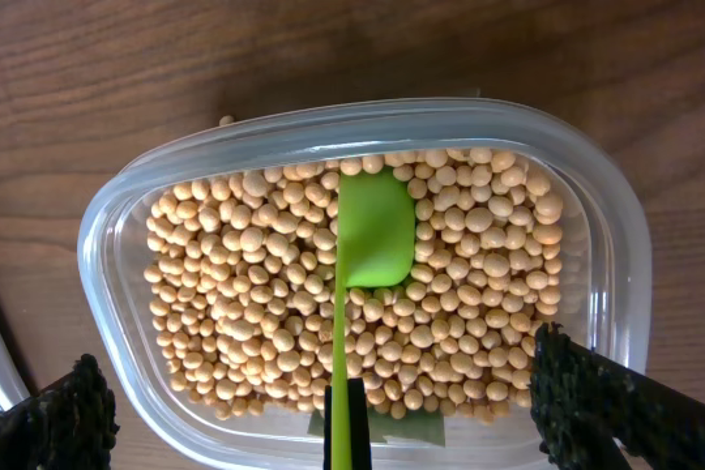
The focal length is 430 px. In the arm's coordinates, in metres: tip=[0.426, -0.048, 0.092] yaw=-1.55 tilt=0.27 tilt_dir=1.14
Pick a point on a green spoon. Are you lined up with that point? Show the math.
Green spoon: pixel (377, 222)
Going straight down, the gripper lands at: (343, 290)
Gap right in the picture: about 0.011 m
Gap up in the picture: about 0.025 m
Picture right, in the arm's axes = (cos(yaw), sin(yaw)) = (cos(-1.55), sin(-1.55)) = (0.021, -1.000)
Picture up, in the arm's axes = (-sin(yaw), cos(yaw)) = (1.000, 0.021)
Move = gap right * picture right + gap up * picture up = 0.011 * (0.021, -1.000) + 0.025 * (1.000, 0.021) = (0.025, -0.010) m
Goal = tip + move = (0.426, -0.048) + (0.025, -0.010) = (0.451, -0.058) m
Distance to move = sqrt(0.025^2 + (-0.010)^2) = 0.027 m
Lined up (within 0.02 m)? 0.027 >= 0.02, so no
